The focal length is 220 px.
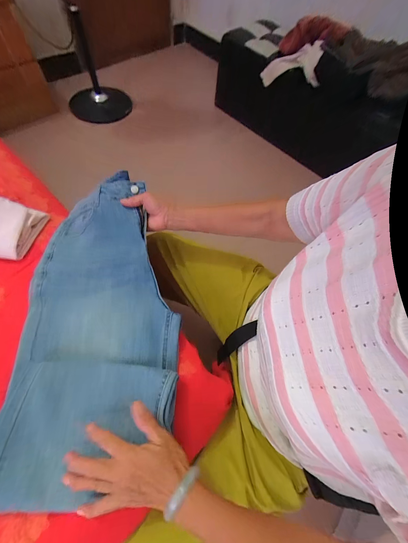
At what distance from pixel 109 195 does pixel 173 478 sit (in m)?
0.51

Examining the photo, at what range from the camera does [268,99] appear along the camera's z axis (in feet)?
4.15

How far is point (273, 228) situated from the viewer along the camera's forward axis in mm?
426

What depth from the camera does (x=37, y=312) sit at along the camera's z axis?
417mm

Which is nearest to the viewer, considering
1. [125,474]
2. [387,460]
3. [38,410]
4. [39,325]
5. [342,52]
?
[387,460]

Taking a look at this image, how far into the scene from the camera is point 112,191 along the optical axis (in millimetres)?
492

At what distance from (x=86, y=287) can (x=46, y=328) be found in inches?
3.84

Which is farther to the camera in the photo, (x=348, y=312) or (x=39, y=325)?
(x=39, y=325)

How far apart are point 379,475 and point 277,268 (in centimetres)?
62.9

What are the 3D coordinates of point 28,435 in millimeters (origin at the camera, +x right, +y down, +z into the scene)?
(-260, 244, 329)

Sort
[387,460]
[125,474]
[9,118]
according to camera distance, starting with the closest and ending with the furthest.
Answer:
[387,460]
[125,474]
[9,118]

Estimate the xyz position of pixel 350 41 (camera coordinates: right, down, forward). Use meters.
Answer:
(0.685, -1.074, 1.031)

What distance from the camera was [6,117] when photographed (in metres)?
1.30

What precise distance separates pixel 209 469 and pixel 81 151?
177.2 cm

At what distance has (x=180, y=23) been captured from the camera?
1834 millimetres

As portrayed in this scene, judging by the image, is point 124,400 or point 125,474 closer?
point 125,474

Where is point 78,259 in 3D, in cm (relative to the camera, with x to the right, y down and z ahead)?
(-26.2, -2.5, 46.2)

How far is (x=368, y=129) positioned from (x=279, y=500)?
1737 millimetres

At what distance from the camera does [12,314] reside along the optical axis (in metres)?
0.44

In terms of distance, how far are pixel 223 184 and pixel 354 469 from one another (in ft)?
6.25

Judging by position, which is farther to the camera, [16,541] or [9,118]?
[9,118]

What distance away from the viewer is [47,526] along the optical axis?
30.8 cm

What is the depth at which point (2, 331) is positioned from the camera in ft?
1.41
